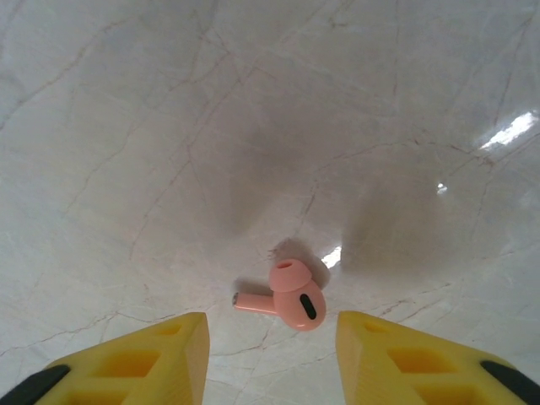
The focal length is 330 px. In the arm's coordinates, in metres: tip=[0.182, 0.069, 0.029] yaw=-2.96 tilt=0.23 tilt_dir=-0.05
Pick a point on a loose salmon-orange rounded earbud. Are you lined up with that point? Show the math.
Loose salmon-orange rounded earbud: at (293, 300)
Going straight down, the gripper lands at: (279, 302)
Error right in the image ≈ 0.004 m
Error up in the image ≈ 0.001 m
Image right, in the arm's axes = (cos(yaw), sin(yaw)) = (cos(-2.96), sin(-2.96)) = (-0.984, -0.181)
Image up, in the arm's axes = (-sin(yaw), cos(yaw)) = (0.181, -0.984)
Move = error right × image right + error up × image up = 0.004 × (-0.984, -0.181) + 0.001 × (0.181, -0.984) = (-0.004, -0.002) m
Goal = tip + move = (0.182, 0.069) + (-0.004, -0.002) = (0.178, 0.067) m
Distance to move = √((-0.004)² + (-0.002)²) = 0.004 m
Lined up (within 0.02 m)? 0.004 < 0.02, so yes
